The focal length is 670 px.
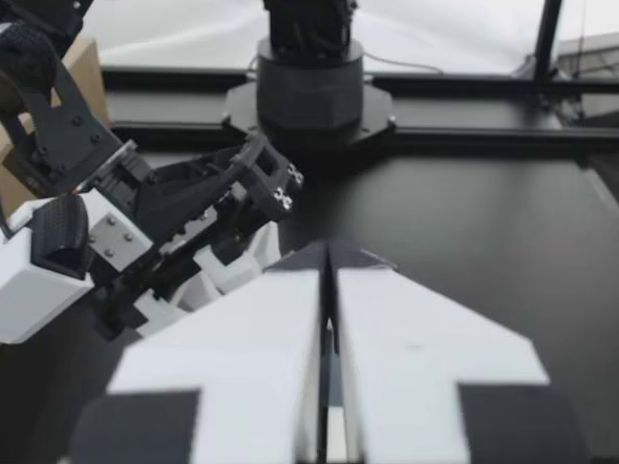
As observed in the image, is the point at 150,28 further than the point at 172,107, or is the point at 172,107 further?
the point at 150,28

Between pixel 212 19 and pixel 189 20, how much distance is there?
1.49 inches

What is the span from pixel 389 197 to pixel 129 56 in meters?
0.51

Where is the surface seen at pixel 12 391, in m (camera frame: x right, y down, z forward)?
(-0.204, 0.109, 0.468)

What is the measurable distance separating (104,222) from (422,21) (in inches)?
31.38

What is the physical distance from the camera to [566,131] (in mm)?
756

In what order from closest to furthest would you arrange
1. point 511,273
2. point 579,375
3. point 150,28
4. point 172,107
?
point 579,375 < point 511,273 < point 172,107 < point 150,28

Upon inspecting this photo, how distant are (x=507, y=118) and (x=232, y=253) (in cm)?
58.5

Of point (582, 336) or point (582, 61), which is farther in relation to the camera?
point (582, 61)

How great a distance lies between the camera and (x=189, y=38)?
3.373 ft

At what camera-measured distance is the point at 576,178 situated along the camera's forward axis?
0.70m

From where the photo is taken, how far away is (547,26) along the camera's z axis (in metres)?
0.86

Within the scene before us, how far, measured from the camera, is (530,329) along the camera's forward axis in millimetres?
515

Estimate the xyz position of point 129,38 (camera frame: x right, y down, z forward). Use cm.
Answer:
(-26.2, -28.3, 98.5)

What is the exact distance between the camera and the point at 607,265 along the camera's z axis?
0.58 meters

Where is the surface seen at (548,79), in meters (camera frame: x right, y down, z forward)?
(0.321, -0.206, 0.886)

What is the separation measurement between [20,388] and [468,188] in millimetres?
449

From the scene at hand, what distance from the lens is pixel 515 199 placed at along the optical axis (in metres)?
0.67

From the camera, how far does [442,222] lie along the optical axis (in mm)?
634

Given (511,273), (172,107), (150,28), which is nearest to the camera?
(511,273)

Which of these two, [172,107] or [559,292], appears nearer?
[559,292]

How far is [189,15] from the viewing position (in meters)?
1.03

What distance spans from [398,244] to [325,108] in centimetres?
19.9
